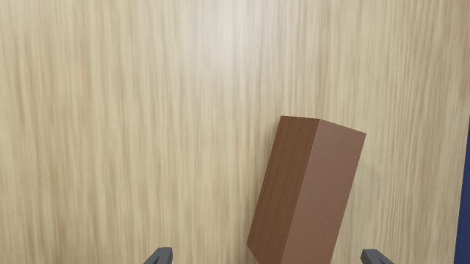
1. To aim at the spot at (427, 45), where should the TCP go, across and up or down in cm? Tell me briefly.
The move is 25.9 centimeters right and 4.4 centimeters up.
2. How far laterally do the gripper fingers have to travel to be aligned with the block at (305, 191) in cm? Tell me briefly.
Probably 5.1 centimeters right.
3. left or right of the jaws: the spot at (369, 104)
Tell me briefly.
The spot at (369, 104)? right.
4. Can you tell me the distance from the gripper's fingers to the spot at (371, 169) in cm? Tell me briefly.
approx 31.0 centimeters
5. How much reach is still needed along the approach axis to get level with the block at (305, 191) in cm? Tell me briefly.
The block at (305, 191): 11.9 centimeters.
